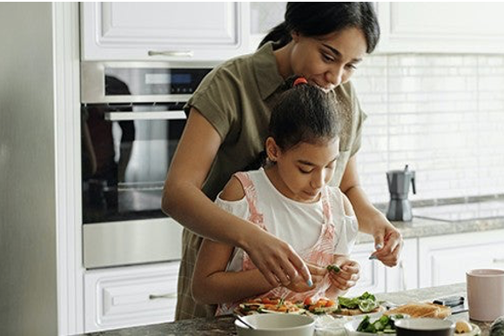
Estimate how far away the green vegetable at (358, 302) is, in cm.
216.8
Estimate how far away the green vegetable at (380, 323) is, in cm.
190.6
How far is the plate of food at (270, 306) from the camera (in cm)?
212.3
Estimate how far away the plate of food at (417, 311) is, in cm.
206.4
